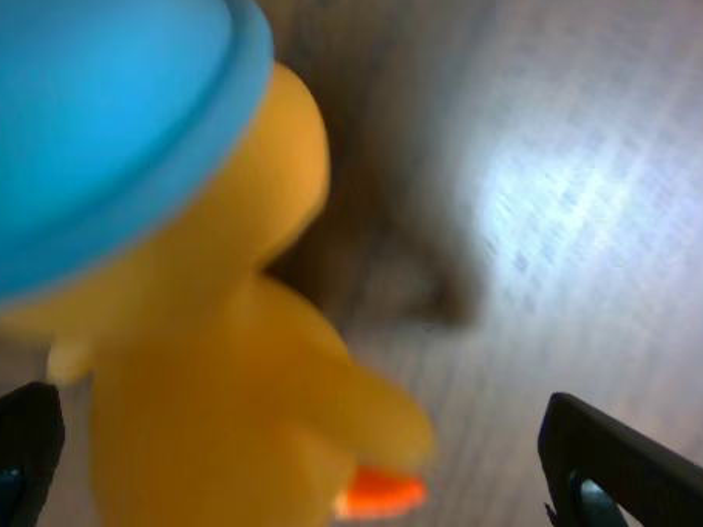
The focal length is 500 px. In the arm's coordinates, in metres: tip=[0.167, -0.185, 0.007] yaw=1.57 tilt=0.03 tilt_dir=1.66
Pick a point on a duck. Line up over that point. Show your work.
Duck: at (223, 388)
Going straight down, the gripper lands at: (292, 430)
Offset right in the image: about -0.011 m
Offset up in the image: about 0.019 m
Image right, in the arm's axes = (cos(yaw), sin(yaw)) = (cos(1.57), sin(1.57)) = (0.001, 1.000)
Image up, in the arm's axes = (-sin(yaw), cos(yaw)) = (-1.000, 0.001)
Move = offset right * image right + offset up * image up = -0.011 * (0.001, 1.000) + 0.019 * (-1.000, 0.001) = (-0.019, -0.011) m
Target = tip + move = (0.167, -0.185) + (-0.019, -0.011) = (0.148, -0.196) m
Length of the move = sqrt((-0.019)^2 + (-0.011)^2) = 0.022 m
Lined up already (within 0.02 m)? 0.022 >= 0.02, so no
